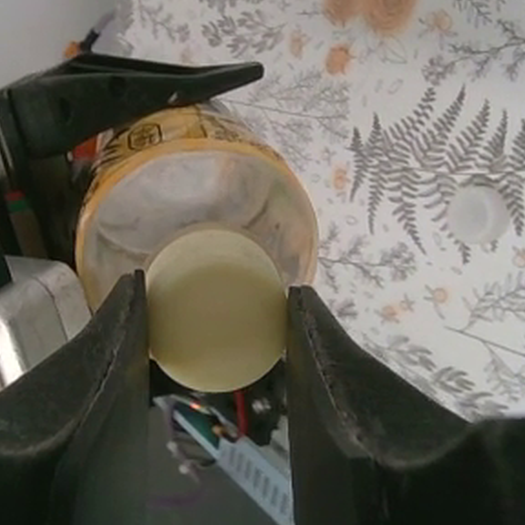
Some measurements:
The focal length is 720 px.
Which side of the held cap seen at [214, 308], right or left from the camera's view, is nearer to the loose cap seen at [476, 208] for a hand to reach in? Return JSON.

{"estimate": "right"}

Moving the loose cap seen at [476, 208] which way, left or right, would make it more off-centre in the picture? Return JSON.

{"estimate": "right"}

In a depth map where nearer surfaces are rendered brighter, which of the loose cap seen at [476, 208] or the held cap seen at [214, 308] would appear darker? Return JSON.

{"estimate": "the loose cap"}

